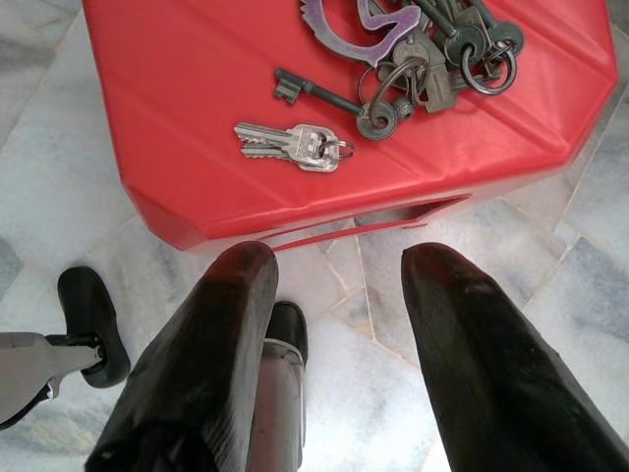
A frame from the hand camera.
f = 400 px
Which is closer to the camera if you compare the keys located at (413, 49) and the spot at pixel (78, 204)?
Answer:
For the keys located at (413, 49) versus the spot at pixel (78, 204), closer to the camera is the keys located at (413, 49).
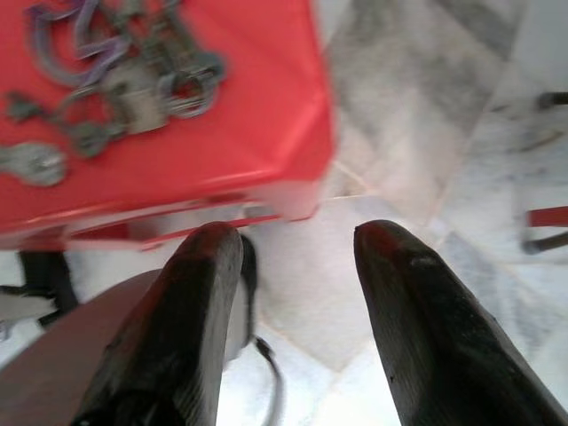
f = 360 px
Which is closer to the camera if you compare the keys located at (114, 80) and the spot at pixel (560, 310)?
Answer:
For the keys located at (114, 80) versus the spot at pixel (560, 310), closer to the camera is the keys located at (114, 80).
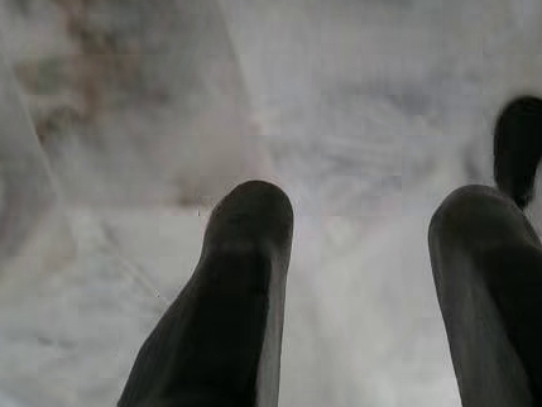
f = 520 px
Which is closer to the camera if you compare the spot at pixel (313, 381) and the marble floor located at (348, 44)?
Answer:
For the spot at pixel (313, 381) versus the marble floor located at (348, 44), closer to the camera is the marble floor located at (348, 44).
